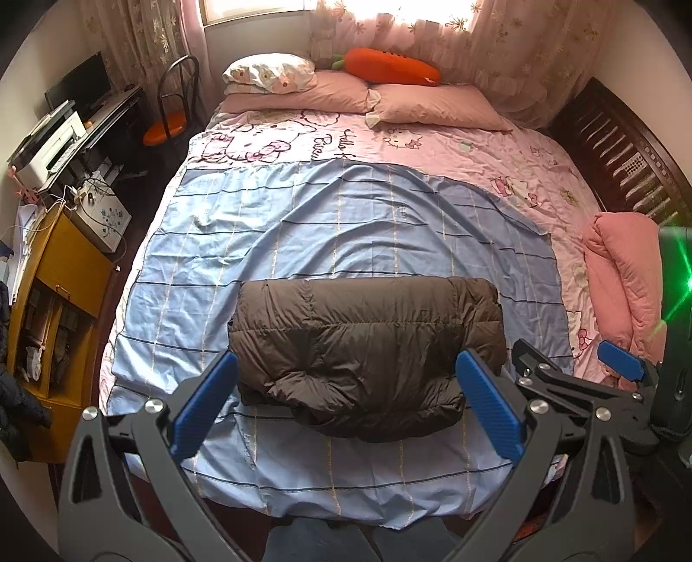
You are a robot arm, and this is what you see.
depth of the spot at (389, 279): 54.5 cm
distant one of the spot at (186, 208), the spot at (238, 68): the spot at (238, 68)
sensor-to-spot at (399, 229) distance: 74.7 cm
distance the spot at (373, 325) to the spot at (400, 493): 37.3 cm
distance camera to the spot at (516, 121): 119.3 cm
